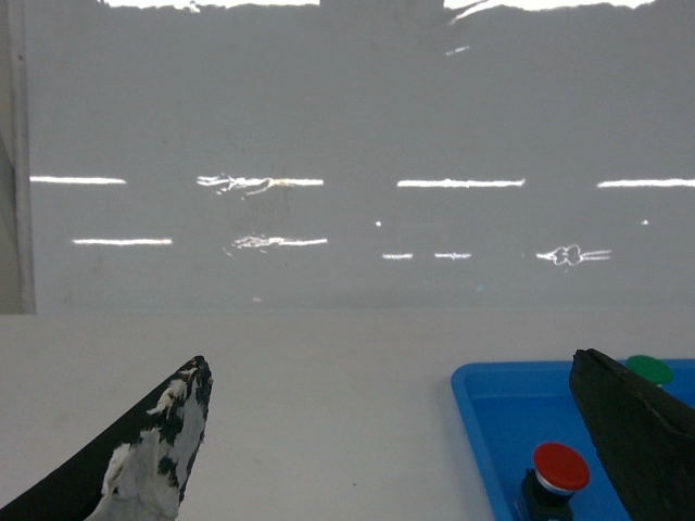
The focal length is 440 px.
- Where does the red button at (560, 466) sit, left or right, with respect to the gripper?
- right
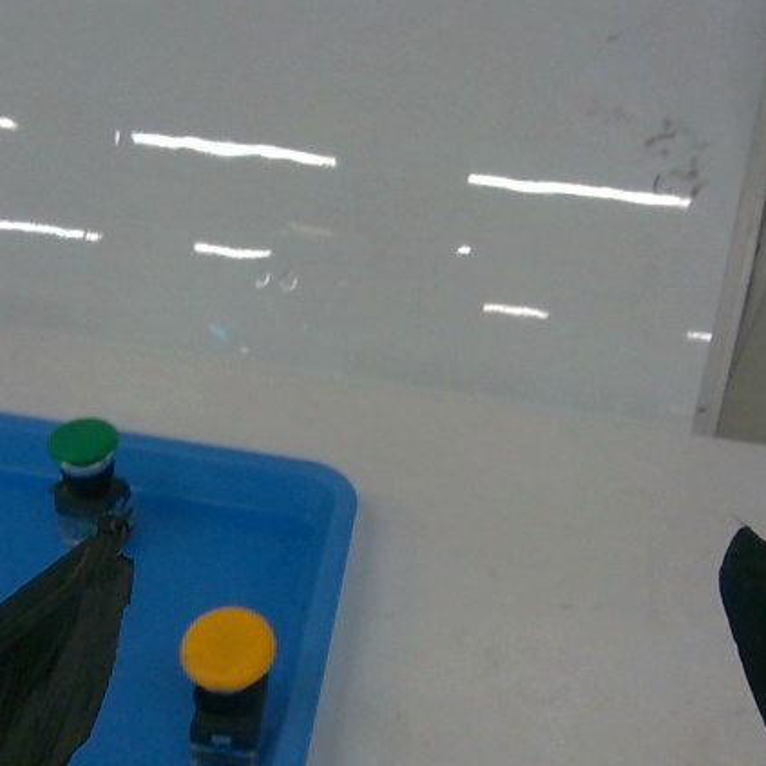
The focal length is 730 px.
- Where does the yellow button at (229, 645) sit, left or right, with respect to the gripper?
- left
